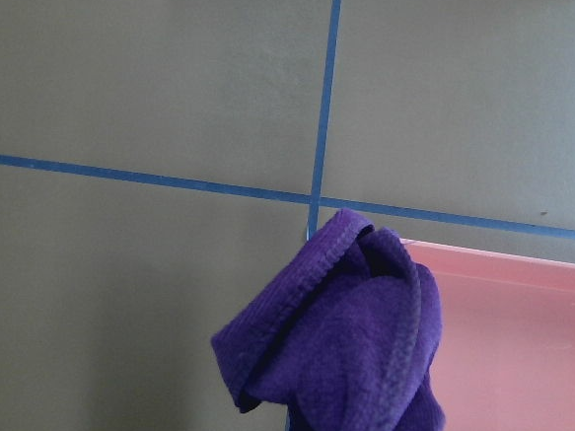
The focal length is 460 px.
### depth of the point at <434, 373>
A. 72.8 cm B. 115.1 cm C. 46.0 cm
C

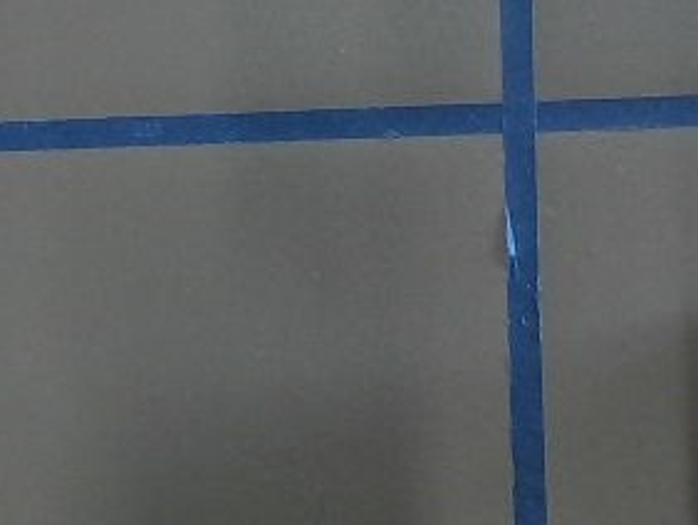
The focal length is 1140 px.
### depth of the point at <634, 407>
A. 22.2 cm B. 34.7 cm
B

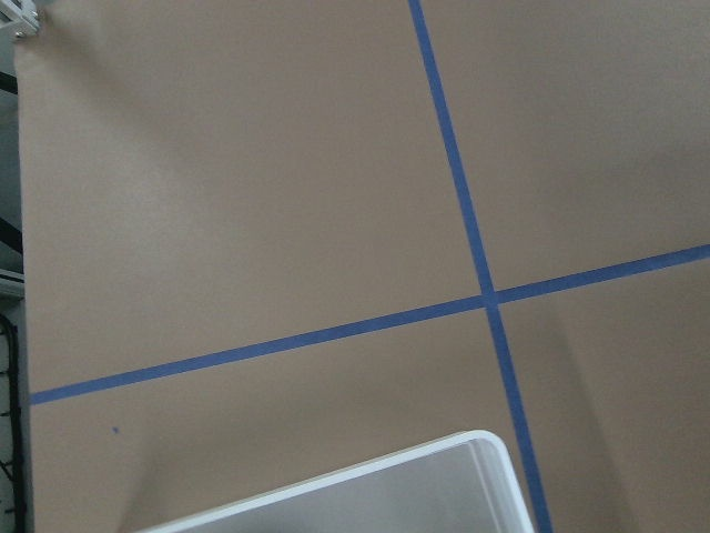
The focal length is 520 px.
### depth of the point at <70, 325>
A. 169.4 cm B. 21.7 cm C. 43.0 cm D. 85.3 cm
C

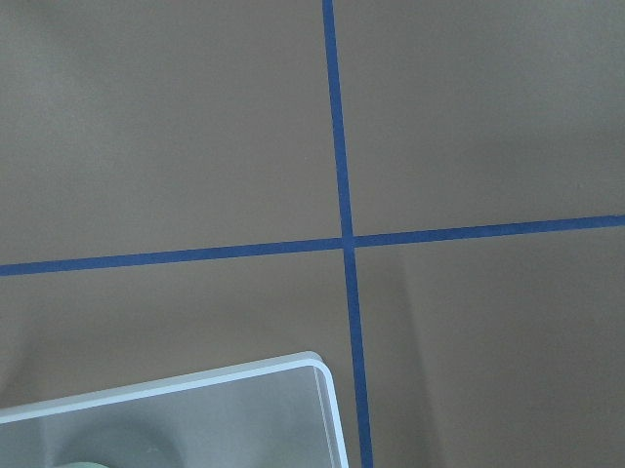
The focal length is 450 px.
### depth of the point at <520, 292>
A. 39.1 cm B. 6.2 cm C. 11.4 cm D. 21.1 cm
A

